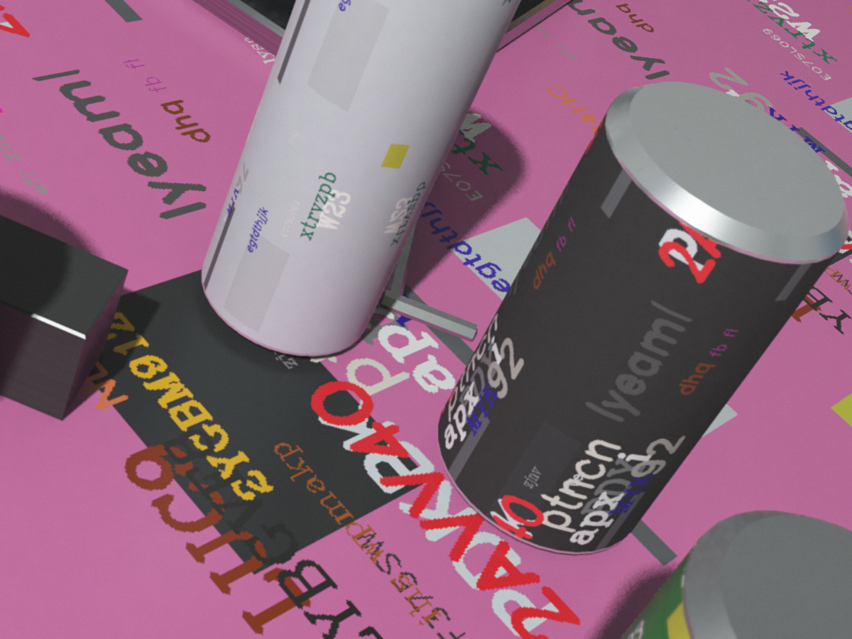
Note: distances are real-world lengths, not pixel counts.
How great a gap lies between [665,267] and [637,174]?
0.074 ft

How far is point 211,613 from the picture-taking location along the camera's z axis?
340 mm

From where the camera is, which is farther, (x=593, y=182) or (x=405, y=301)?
(x=405, y=301)

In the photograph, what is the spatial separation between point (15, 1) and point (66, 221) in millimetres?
115

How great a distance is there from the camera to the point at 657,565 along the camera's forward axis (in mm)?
408

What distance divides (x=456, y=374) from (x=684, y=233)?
5.15 inches

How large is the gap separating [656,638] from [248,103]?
1.056ft

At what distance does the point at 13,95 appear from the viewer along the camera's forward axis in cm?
45.4

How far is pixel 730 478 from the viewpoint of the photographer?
44.8 centimetres

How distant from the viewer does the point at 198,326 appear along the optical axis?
1.343 feet

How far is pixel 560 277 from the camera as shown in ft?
1.145

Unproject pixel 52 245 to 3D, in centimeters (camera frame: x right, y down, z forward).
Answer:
(-9.7, -1.9, 36.4)

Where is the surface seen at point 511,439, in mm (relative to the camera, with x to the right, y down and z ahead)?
(23, 32, 374)

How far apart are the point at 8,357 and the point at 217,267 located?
7.2 cm

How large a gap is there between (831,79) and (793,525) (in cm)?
51.0

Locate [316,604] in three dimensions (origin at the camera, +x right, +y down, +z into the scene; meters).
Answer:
(-0.028, 0.072, 0.353)

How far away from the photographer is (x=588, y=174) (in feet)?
1.119

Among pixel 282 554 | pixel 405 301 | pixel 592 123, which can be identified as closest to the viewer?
pixel 282 554

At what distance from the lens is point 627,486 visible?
0.375 m

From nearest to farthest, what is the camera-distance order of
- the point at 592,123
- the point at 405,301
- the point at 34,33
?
the point at 405,301, the point at 34,33, the point at 592,123

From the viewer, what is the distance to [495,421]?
37.7 centimetres

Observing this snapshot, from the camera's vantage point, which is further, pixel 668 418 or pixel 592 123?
pixel 592 123

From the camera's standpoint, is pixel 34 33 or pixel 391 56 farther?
pixel 34 33
